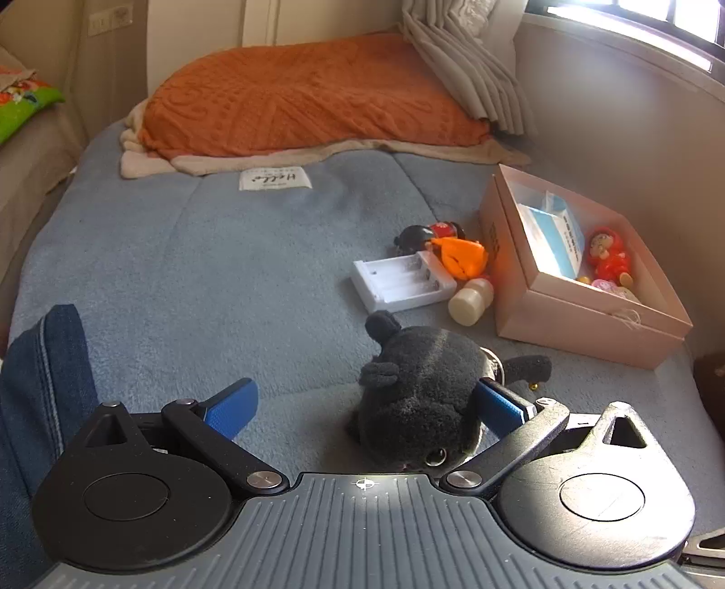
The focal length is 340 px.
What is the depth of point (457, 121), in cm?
50.1
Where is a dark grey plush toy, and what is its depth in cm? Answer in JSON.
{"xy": [421, 399], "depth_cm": 12.0}
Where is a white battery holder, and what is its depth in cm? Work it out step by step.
Location: (403, 281)
Edges: (356, 289), (450, 275)
Size in pixels = √((450 - 356)² + (289 - 275)²) = 95 px
Actual size ≈ 7.8 cm
Depth = focal length · actual size / size in pixels = 340 · 7.8 / 95 = 27.9 cm
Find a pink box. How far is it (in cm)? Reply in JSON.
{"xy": [589, 317], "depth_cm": 21.7}
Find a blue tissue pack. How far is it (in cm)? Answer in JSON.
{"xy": [557, 236], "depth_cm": 27.5}
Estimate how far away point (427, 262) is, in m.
0.281
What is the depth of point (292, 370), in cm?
21.0
